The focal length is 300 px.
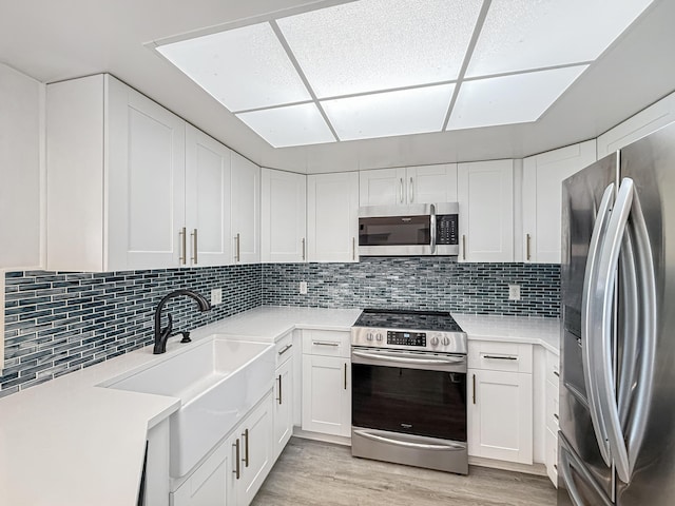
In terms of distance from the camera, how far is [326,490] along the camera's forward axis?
1839 millimetres

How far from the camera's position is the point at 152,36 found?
1.00m

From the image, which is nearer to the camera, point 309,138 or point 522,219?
point 309,138

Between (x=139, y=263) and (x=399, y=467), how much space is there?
81.7 inches

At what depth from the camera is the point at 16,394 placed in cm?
113

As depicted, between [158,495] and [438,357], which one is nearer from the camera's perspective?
[158,495]

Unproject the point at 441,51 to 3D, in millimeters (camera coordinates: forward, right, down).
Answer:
(1066, 374, -728)

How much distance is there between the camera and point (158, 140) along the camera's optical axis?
1.46 m

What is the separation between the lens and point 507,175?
7.54 feet

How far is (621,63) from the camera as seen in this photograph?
1.12m

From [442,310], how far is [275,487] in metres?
1.81

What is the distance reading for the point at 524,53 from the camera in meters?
1.07

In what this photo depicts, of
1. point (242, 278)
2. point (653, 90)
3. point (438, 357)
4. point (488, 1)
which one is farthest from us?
point (242, 278)

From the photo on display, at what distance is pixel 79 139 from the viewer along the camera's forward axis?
1.22 m

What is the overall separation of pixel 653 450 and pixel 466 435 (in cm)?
153

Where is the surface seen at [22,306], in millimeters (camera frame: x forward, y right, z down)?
(1185, -1261, 213)

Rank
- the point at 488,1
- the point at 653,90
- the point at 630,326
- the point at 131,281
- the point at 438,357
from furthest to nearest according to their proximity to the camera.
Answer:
1. the point at 438,357
2. the point at 131,281
3. the point at 653,90
4. the point at 488,1
5. the point at 630,326

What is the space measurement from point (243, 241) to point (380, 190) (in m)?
1.22

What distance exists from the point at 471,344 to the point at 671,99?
5.14 ft

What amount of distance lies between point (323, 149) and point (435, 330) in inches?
58.5

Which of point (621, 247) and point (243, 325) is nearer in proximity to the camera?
point (621, 247)

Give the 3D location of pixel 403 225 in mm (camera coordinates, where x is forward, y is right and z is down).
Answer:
(2391, 533, -226)

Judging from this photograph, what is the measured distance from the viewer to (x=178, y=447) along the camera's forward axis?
3.51ft
